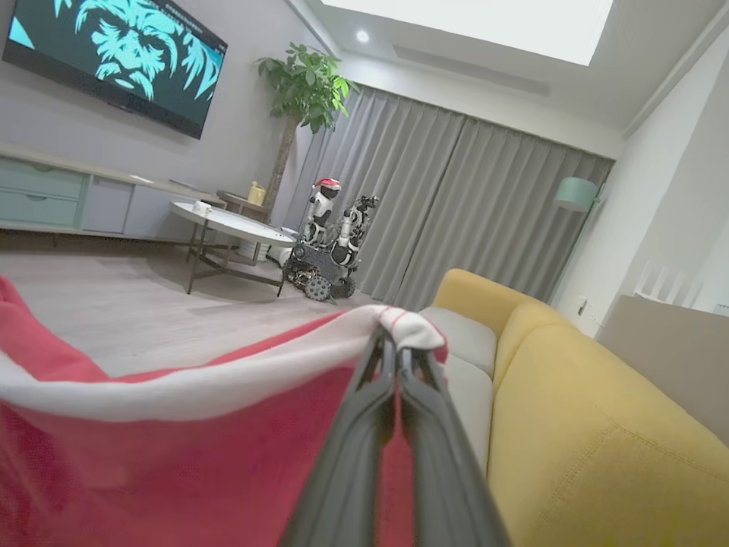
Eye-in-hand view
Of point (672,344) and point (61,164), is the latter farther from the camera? yes
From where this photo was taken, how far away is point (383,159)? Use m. about 4.00 metres
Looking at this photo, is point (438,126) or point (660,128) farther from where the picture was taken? point (438,126)
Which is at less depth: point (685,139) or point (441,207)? point (685,139)
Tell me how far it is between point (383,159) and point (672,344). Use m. about 3.40 metres
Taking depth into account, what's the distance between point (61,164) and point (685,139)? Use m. about 2.94 metres
